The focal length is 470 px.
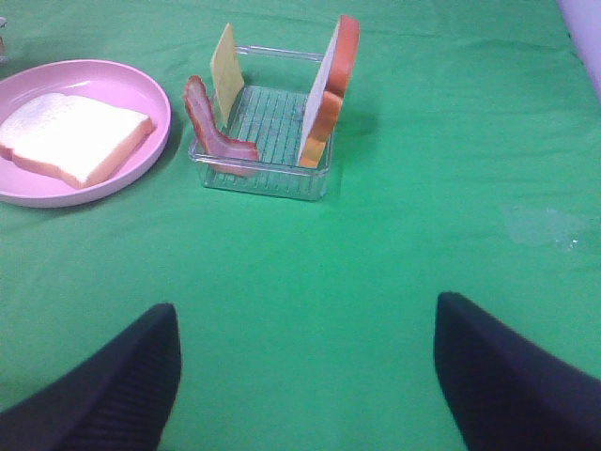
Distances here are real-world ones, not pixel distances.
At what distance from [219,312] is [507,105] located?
1.417 ft

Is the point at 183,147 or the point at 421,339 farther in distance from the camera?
the point at 183,147

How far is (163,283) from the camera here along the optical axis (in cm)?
39.8

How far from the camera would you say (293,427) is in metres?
0.330

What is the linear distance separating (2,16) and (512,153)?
0.681 m

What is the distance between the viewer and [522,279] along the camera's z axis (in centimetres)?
41.9

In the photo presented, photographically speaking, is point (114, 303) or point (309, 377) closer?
point (309, 377)

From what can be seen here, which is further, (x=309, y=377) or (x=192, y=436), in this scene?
(x=309, y=377)

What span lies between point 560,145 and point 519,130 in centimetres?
4.6

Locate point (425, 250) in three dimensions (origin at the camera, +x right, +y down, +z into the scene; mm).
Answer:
(115, 38, 434)

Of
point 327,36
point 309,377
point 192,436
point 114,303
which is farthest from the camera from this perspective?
point 327,36

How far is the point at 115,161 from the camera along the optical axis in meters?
0.468

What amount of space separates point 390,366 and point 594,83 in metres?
0.499

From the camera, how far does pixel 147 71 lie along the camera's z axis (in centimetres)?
58.5

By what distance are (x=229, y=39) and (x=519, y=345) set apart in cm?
48.8

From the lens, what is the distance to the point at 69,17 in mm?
650

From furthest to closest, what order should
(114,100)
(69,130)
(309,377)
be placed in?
(114,100), (69,130), (309,377)

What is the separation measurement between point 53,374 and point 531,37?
720 millimetres

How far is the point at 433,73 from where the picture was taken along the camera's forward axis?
2.023 feet

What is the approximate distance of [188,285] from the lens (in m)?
0.398

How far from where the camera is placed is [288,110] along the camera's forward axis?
0.552 meters

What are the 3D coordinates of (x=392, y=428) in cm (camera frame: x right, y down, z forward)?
(6.5, 15.5, 33.3)

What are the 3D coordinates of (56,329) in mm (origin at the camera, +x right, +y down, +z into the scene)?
(-189, 93, 367)
